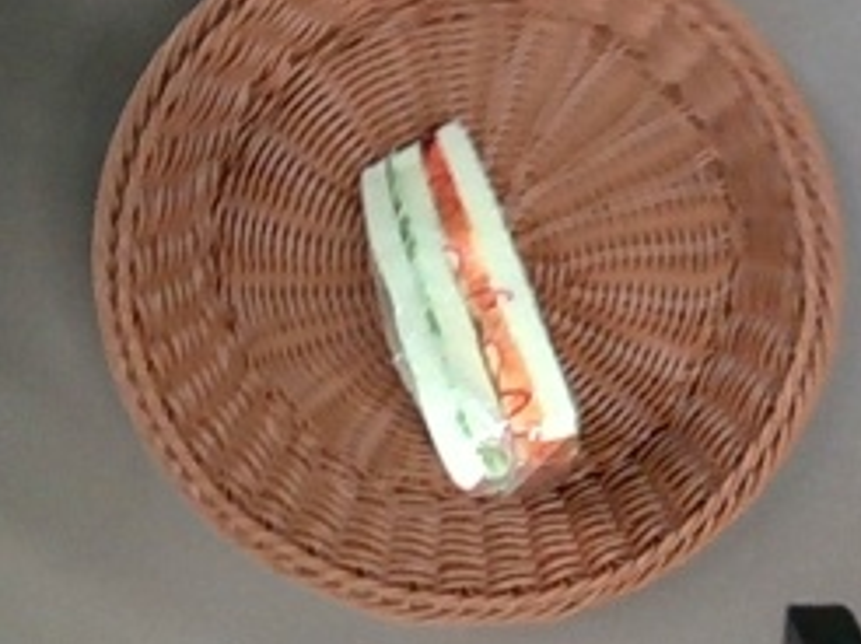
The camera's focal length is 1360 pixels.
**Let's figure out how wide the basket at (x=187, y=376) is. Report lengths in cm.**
Maybe 29.0 centimeters.

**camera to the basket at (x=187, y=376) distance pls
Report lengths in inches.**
Around 22.0 inches.

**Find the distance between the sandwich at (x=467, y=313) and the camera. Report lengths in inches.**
Its depth is about 19.7 inches.

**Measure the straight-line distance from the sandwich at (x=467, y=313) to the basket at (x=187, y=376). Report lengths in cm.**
Straight line: 13.6 centimeters.

